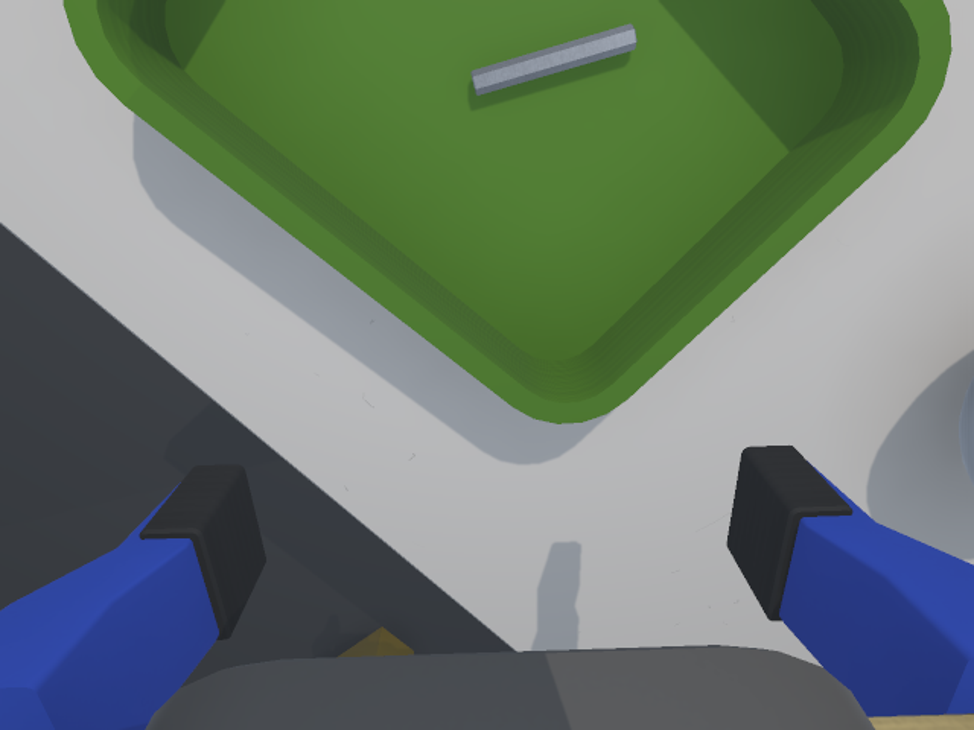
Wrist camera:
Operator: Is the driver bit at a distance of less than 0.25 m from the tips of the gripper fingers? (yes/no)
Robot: Yes
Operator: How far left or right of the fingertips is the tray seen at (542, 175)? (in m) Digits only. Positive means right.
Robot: 0.015
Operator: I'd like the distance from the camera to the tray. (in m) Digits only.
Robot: 0.165
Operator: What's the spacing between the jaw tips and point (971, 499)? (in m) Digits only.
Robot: 0.211
